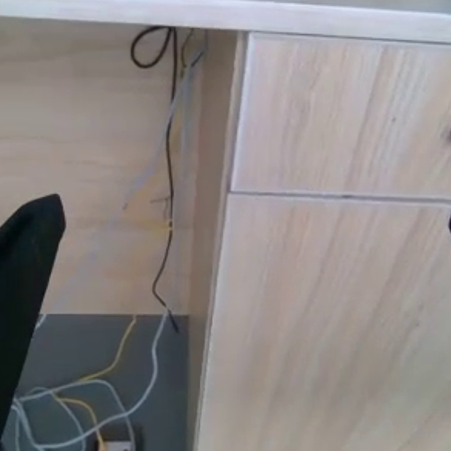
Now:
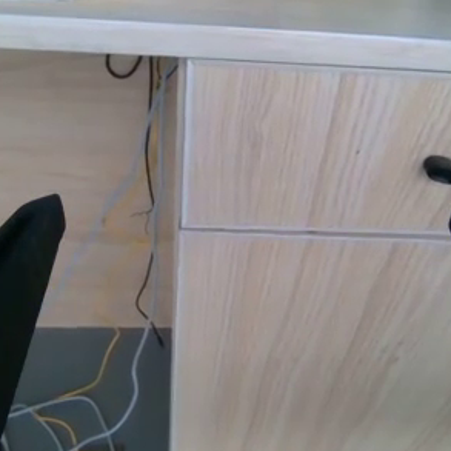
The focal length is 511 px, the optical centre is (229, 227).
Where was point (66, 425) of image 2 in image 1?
[87, 405]
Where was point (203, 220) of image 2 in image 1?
[251, 184]
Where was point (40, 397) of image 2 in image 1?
[60, 381]
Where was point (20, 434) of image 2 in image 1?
[41, 414]
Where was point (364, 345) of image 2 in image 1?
[388, 309]
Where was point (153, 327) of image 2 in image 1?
[169, 313]
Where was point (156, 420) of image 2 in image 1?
[172, 403]
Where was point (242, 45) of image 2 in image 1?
[299, 19]
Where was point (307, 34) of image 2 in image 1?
[356, 10]
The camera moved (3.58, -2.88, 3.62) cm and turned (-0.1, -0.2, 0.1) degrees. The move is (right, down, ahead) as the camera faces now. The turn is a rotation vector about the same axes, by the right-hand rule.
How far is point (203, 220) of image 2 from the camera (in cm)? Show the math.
Match in image 1: (251, 184)
Lens distortion: small
Corrected for the turn = (251, 184) rotated by (0.1, 0.2, -0.1) degrees = (253, 183)
Parallax in x = 253 - 203 = 50 px
Pixels from centre = 253 - 229 = 24 px
Depth = (focal length * move right - pixels from centre * move ahead) / parallax = (511 * 3.58 - 24 * 3.62) / 50 = (1829.38 - 86.88) / 50 = 1742.5 / 50 = 34.9 cm
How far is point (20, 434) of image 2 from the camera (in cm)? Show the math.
Match in image 1: (41, 414)
Lens distortion: small
Corrected for the turn = (41, 414) rotated by (0.1, 0.2, -0.1) degrees = (43, 413)
Parallax in x = 43 - 20 = 23 px
Pixels from centre = 43 - 229 = -186 px
Depth = (focal length * move right - pixels from centre * move ahead) / parallax = (511 * 3.58 - (-186) * 3.62) / 23 = (1829.38 - (-673.32)) / 23 = 2502.7 / 23 = 108.8 cm
